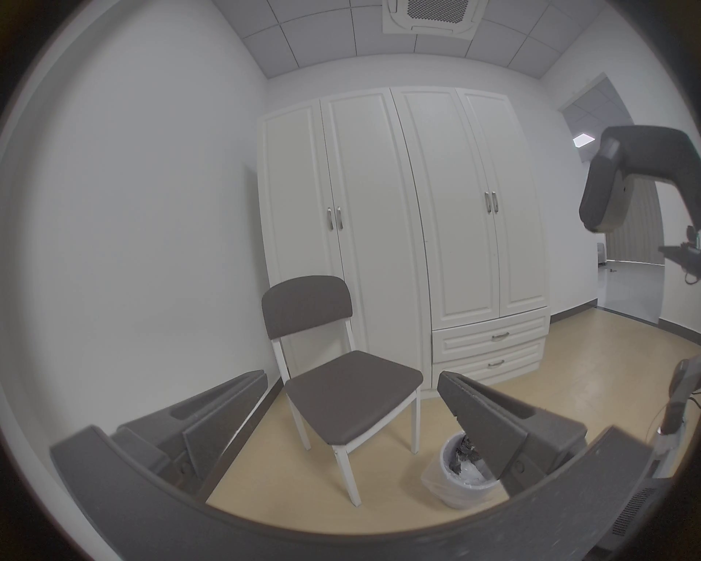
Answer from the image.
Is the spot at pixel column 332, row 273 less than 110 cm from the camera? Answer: yes
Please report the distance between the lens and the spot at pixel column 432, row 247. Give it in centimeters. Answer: 84.2 cm
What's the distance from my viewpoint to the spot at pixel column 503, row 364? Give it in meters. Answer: 0.866 m
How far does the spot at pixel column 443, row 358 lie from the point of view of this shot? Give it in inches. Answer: 35.0 in
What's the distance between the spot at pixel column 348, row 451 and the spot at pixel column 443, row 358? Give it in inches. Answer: 27.5 in
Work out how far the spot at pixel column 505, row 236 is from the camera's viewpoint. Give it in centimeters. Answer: 79.0 cm
